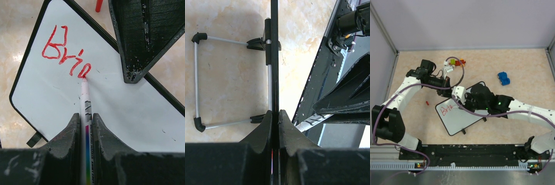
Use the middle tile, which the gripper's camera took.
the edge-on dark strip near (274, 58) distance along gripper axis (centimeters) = 2.3
